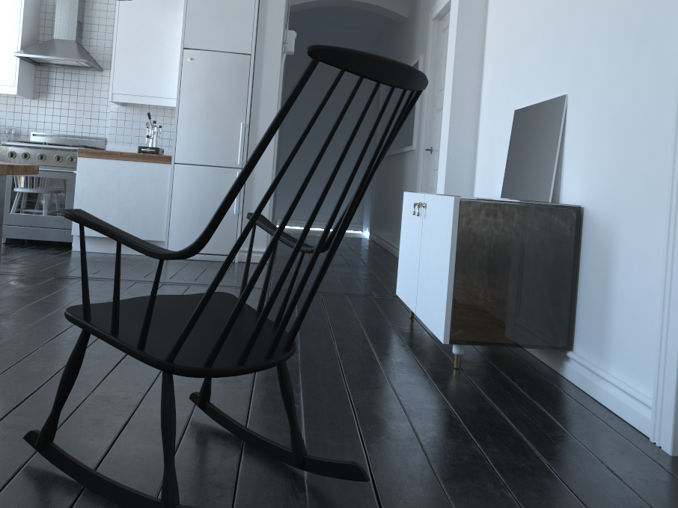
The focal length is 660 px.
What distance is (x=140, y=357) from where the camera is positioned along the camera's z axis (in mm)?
1489

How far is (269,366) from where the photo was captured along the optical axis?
1.59 meters

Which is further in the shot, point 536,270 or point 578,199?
point 536,270

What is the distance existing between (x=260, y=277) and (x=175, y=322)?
10.8 feet

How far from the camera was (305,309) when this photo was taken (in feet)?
5.28

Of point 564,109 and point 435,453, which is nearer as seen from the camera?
point 435,453

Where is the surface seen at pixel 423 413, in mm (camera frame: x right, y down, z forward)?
(286, 531, 2283)

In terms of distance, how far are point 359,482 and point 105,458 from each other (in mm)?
650

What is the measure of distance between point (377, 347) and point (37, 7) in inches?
201

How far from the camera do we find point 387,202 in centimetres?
822

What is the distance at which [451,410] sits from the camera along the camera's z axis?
2335 mm

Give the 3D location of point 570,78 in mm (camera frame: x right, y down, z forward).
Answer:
(1061, -799, 2932)

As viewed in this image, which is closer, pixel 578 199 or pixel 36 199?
pixel 578 199

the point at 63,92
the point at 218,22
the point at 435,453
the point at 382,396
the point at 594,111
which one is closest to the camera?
the point at 435,453

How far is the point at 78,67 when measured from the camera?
6257mm

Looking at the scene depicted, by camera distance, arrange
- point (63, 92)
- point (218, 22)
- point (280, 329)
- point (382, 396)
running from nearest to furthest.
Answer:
point (280, 329), point (382, 396), point (218, 22), point (63, 92)

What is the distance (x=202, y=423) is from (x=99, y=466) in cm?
38

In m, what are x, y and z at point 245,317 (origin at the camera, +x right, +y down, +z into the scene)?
(-0.26, 0.17, 1.84)

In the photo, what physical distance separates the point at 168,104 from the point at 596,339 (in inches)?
176

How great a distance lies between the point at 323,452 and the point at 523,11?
277cm

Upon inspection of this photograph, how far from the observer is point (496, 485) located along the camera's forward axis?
1.78 m

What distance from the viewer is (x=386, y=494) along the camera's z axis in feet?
5.52

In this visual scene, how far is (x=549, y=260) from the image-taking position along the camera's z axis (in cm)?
834
